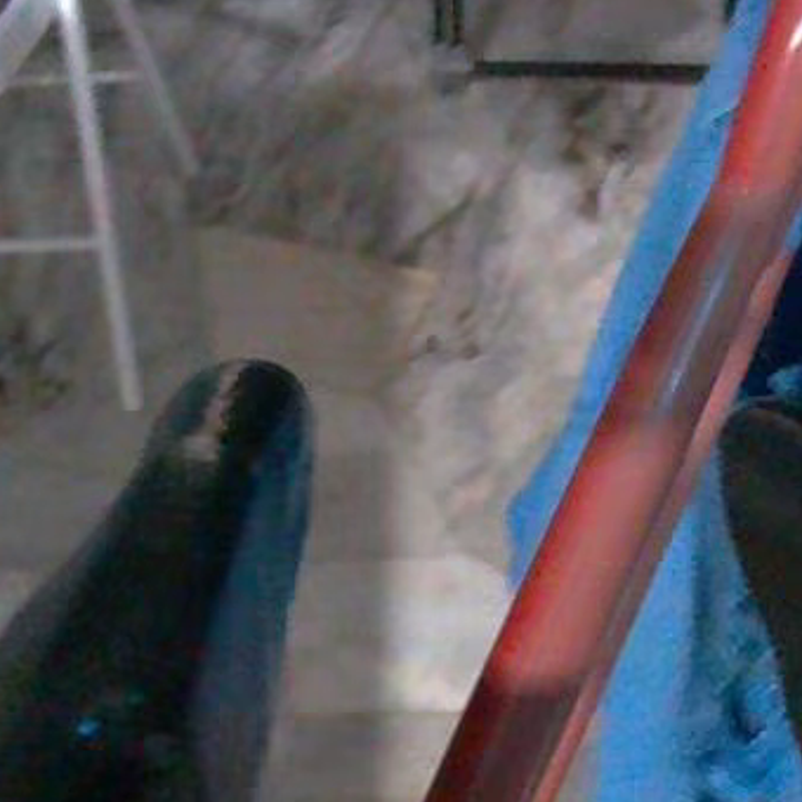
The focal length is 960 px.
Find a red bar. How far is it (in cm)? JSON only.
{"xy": [531, 704], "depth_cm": 10.1}
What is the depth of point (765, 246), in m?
0.11
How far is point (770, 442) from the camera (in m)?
0.11
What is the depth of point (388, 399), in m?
1.01
